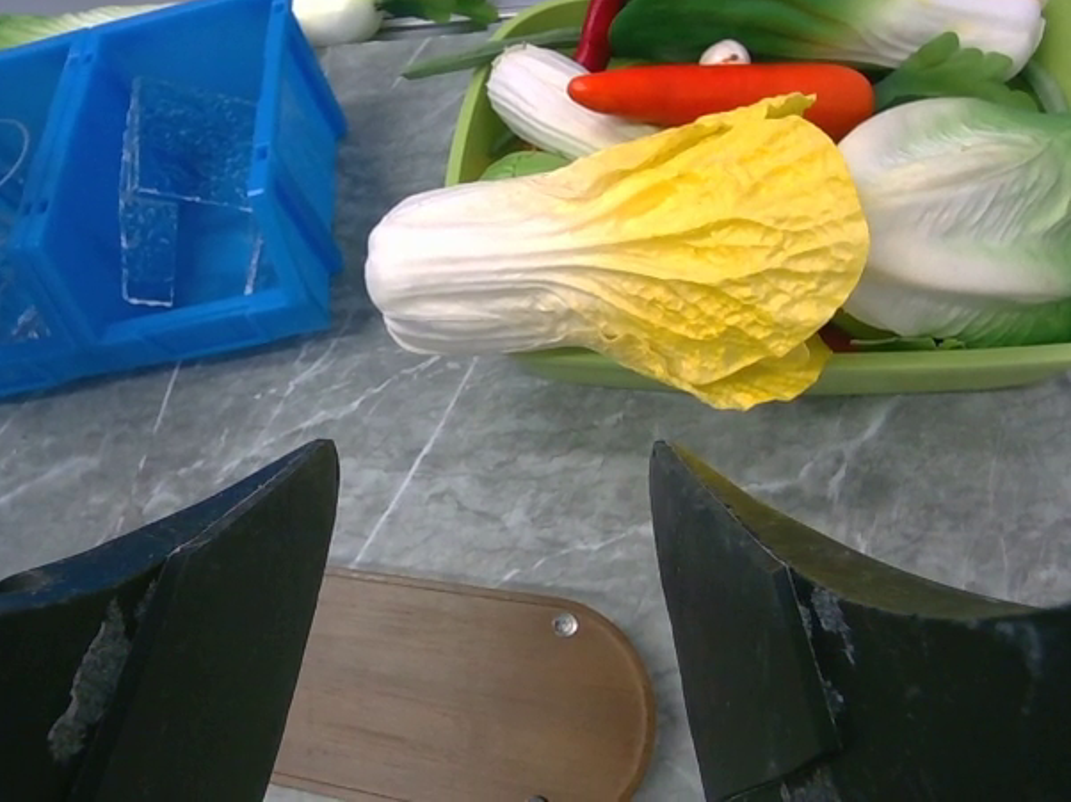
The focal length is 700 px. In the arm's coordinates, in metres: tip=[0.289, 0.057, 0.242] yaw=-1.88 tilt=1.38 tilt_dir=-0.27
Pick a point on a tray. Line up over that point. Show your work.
Tray: at (467, 696)
Where the gripper would land: (599, 621)
Error right in the picture ≈ -0.064 m
Error up in the picture ≈ -0.031 m
Picture right, in the arm's axes = (cos(yaw), sin(yaw)) = (cos(-1.88), sin(-1.88)) = (-0.304, -0.953)
Picture up, in the arm's axes = (-sin(yaw), cos(yaw)) = (0.953, -0.304)
Move = error right × picture right + error up × picture up = -0.064 × (-0.304, -0.953) + (-0.031) × (0.953, -0.304) = (-0.010, 0.070) m
Goal = tip + move = (0.289, 0.057) + (-0.010, 0.070) = (0.279, 0.127) m
Length of the move = √((-0.010)² + 0.070²) = 0.071 m
Lined up to begin with (within 0.02 m)? 0.071 ≥ 0.02, so no
